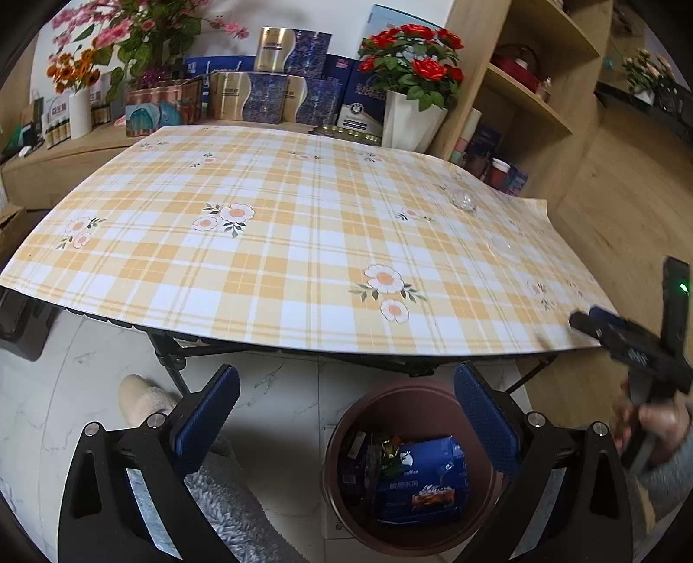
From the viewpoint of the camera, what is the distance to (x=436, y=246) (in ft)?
1.060

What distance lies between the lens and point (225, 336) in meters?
0.168

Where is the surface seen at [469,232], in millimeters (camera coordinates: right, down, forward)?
(199, -88, 387)

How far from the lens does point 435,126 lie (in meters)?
0.601

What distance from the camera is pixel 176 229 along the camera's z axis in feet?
0.740

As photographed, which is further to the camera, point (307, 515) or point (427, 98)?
point (427, 98)

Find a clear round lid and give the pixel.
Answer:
[502,247]

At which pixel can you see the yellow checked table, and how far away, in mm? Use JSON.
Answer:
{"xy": [269, 242], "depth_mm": 246}

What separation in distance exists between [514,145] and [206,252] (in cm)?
115.5

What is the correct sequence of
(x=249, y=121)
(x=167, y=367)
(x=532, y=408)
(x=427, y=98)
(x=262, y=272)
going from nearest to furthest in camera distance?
(x=262, y=272) < (x=167, y=367) < (x=427, y=98) < (x=249, y=121) < (x=532, y=408)

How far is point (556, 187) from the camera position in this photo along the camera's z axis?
674 millimetres

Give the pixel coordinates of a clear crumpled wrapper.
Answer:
(463, 201)

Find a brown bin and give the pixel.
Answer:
(346, 438)

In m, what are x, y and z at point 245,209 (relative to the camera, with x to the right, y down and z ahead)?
(-0.111, -0.088, 0.276)

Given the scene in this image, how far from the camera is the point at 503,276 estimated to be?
0.325 m

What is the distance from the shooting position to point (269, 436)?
541 millimetres

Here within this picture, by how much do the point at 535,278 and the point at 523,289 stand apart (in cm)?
7.4

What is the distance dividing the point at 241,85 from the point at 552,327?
92.7 centimetres

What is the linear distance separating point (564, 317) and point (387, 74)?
661 mm

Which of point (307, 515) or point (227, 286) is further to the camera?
point (307, 515)

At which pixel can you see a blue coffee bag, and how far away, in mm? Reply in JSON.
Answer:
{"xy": [422, 481], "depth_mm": 321}

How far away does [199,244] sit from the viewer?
8.69 inches
